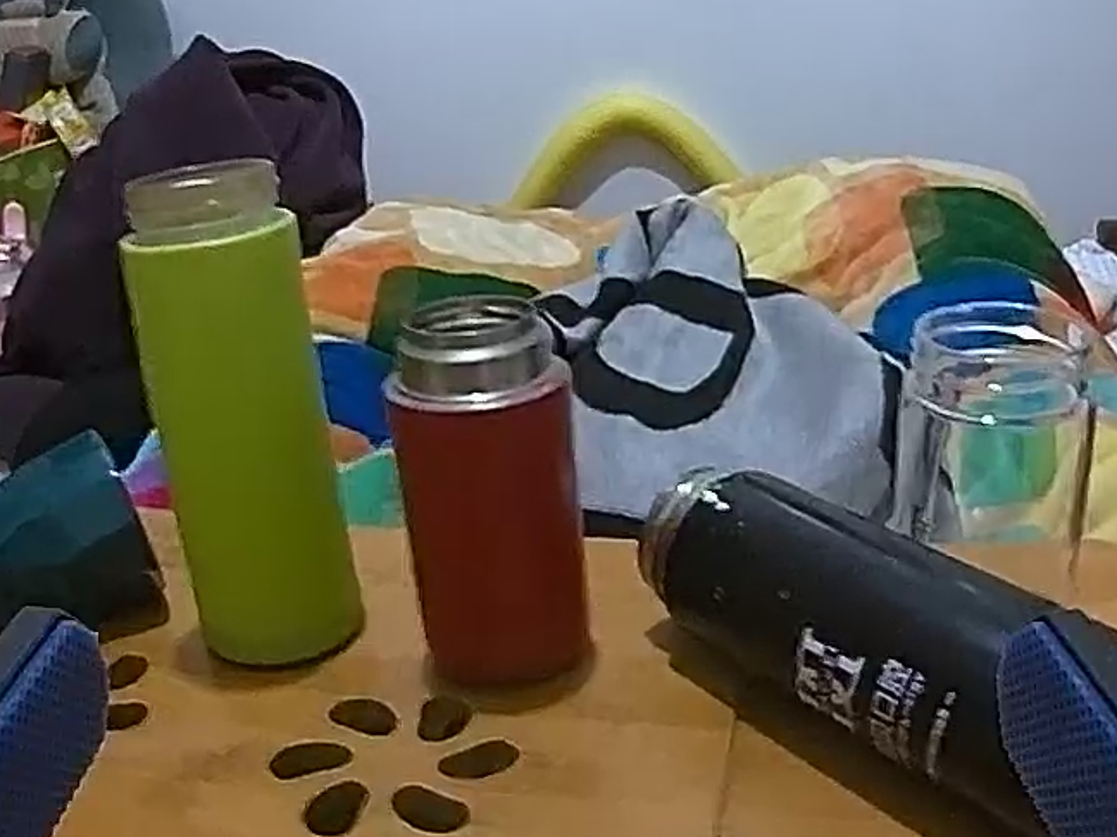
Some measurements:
If I add a logo on one half, which half keeps it off the green bottle seen at (207, 250), right or left?
right
Which vertical edge of the picture, right or left, is furthest from the green bottle seen at (207, 250)?
right
